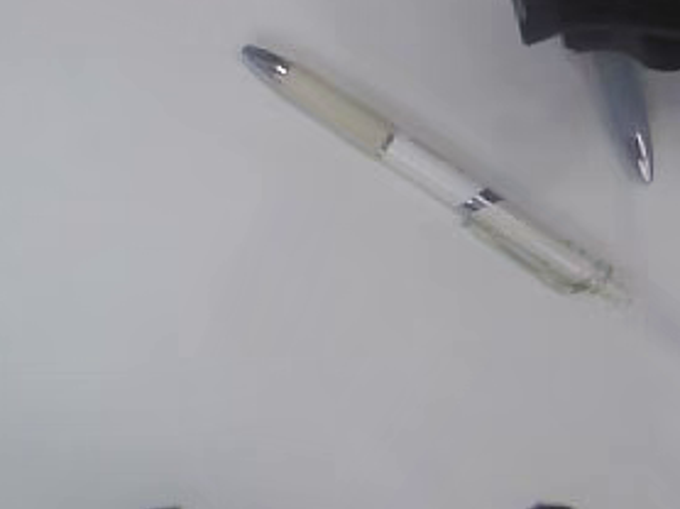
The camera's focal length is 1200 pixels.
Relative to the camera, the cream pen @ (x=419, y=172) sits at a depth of 382 mm.
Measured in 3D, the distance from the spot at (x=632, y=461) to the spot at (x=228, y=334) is 137 mm.
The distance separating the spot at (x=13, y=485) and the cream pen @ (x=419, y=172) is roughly 157 mm.
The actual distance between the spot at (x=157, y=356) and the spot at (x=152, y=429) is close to 22 mm.
